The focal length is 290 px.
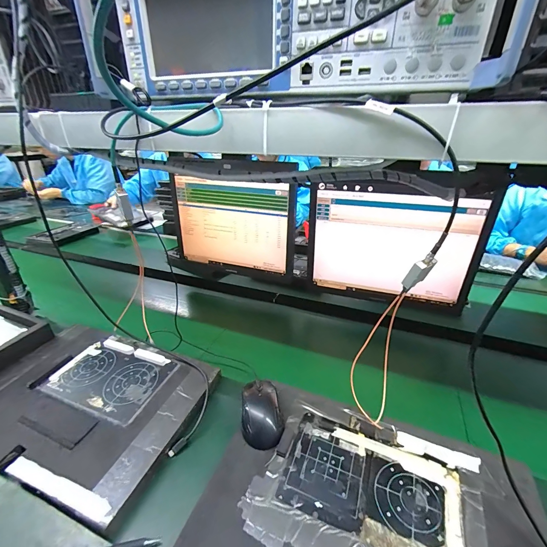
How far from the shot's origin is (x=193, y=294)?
2.751ft

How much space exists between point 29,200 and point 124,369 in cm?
165.8

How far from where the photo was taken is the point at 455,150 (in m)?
0.28

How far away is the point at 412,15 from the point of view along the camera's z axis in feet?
0.89

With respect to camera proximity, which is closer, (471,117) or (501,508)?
(471,117)

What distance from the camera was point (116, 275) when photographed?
89.9 cm

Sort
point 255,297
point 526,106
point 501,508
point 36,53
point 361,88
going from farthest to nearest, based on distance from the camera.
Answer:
point 255,297, point 36,53, point 501,508, point 361,88, point 526,106

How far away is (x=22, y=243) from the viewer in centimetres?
108.4

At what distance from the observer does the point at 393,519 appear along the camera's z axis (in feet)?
1.10

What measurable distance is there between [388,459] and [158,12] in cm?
66.5

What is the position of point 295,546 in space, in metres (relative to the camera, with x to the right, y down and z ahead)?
(0.025, 0.301, 0.316)

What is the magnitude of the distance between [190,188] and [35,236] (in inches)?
30.60

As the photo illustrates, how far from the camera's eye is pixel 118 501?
13.92 inches

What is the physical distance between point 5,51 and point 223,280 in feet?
2.10

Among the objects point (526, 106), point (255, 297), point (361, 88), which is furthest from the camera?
point (255, 297)

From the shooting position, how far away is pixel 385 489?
1.186 ft

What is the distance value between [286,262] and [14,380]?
59.7 cm

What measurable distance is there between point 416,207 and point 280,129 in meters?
0.40

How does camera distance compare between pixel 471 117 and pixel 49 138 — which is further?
pixel 49 138

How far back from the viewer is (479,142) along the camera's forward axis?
27.4cm

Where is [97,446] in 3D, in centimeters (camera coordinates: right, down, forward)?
(-25.2, 24.8, 41.0)

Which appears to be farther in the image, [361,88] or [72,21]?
[72,21]

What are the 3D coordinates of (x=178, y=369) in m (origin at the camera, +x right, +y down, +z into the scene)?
(-0.176, 0.177, 0.528)
